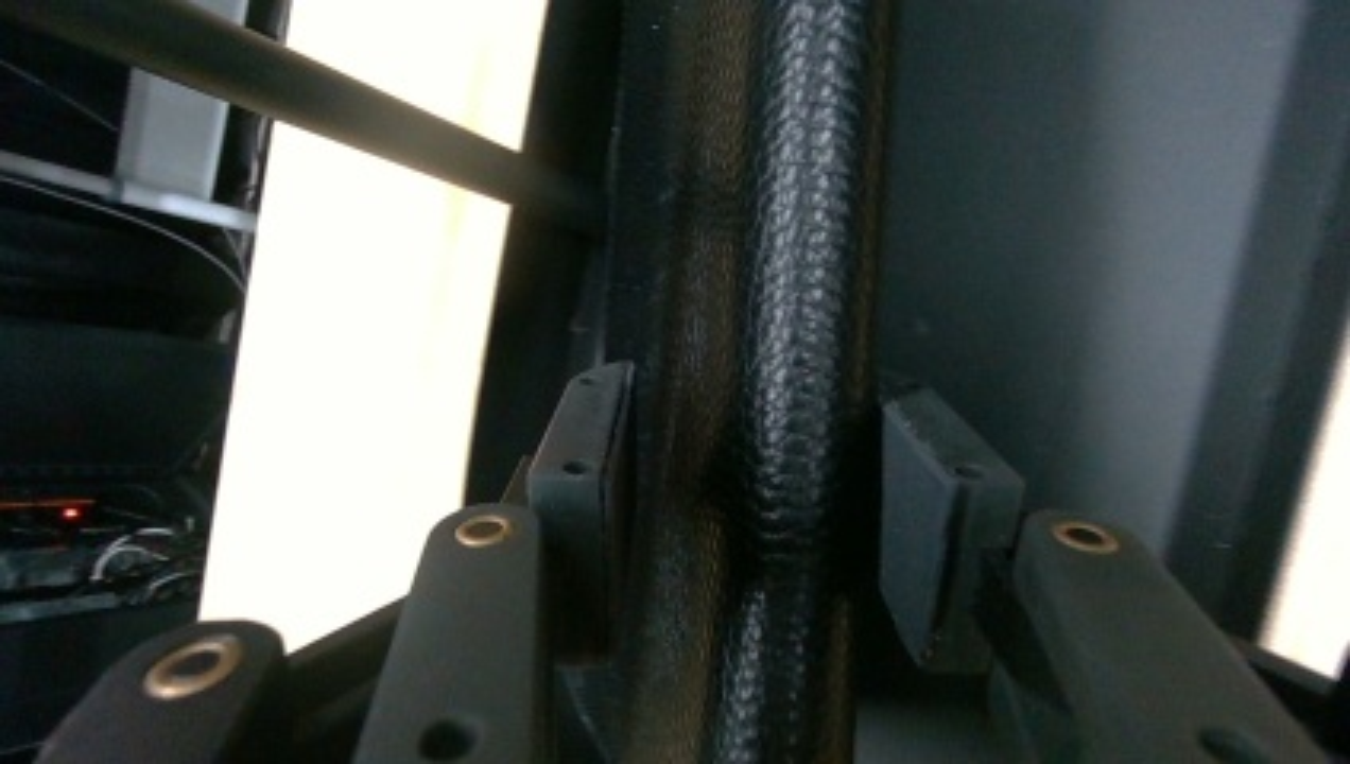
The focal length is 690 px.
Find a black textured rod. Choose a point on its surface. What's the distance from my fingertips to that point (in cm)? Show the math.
Where the fingertips would meet: pixel (734, 428), depth ~ 11.4 cm
Black textured rod: pixel (746, 214), depth ~ 9.2 cm
Ahead = object depth - fingertip depth = 9.2 - 11.4 = -2.2 cm
Right of the fingertips ~ 0.0 cm
Down from the fingertips ~ -3.0 cm
Straight-line distance = sqrt(ahead**2 + right**2 + down**2) = sqrt((-2.2)**2 + 0.0**2 + (-3.0)**2) = 3.7 cm
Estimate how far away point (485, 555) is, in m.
0.066
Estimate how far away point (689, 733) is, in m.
0.090
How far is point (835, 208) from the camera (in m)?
0.088
